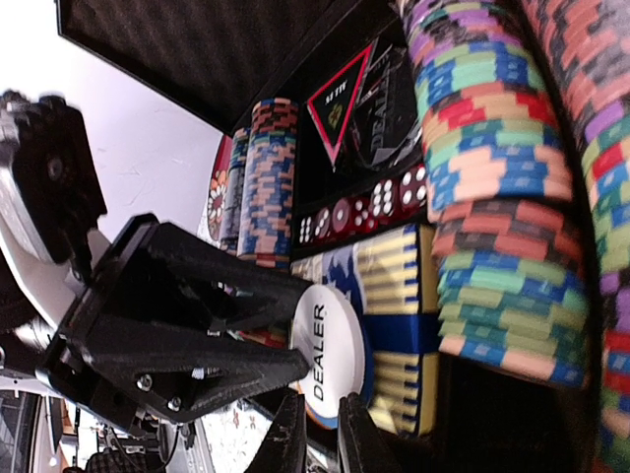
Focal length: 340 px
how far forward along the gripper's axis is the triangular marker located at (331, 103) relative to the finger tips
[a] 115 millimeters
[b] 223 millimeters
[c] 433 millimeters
a
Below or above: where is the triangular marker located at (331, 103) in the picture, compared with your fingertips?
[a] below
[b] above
b
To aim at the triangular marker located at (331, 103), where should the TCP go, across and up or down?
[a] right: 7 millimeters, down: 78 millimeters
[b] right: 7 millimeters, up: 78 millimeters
b
